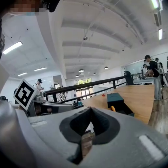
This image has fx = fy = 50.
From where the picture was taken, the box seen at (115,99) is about 15.4 inches away.
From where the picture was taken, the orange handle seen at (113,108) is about 13.0 inches away.
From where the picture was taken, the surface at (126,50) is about 123.0 inches away.
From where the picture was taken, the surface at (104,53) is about 162.4 inches away.
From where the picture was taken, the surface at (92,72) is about 260.1 inches away.
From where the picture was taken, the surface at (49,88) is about 175.8 inches away.
